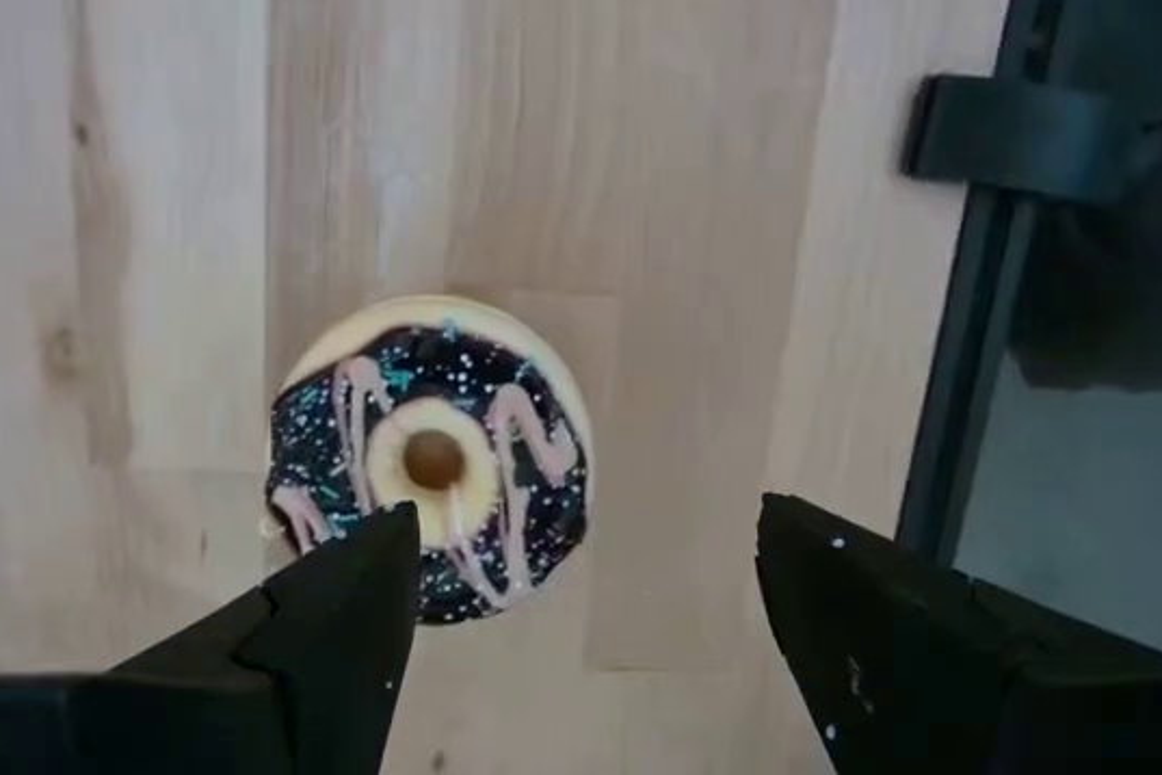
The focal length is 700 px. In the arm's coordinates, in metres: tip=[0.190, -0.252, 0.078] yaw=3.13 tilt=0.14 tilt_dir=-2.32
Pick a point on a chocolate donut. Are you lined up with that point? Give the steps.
Chocolate donut: pixel (429, 408)
Going straight down, the gripper lands at: (537, 411)
Gap right in the image: about -0.026 m
Gap up in the image: about 0.002 m
Image right, in the arm's axes = (cos(yaw), sin(yaw)) = (cos(3.13), sin(3.13)) = (-1.000, 0.012)
Image up, in the arm's axes = (-sin(yaw), cos(yaw)) = (-0.012, -1.000)
Move = gap right * image right + gap up * image up = -0.026 * (-1.000, 0.012) + 0.002 * (-0.012, -1.000) = (0.026, -0.002) m
Goal = tip + move = (0.190, -0.252) + (0.026, -0.002) = (0.216, -0.254) m
Distance to move = sqrt(0.026^2 + (-0.002)^2) = 0.026 m
Lined up (within 0.02 m)? 0.026 >= 0.02, so no
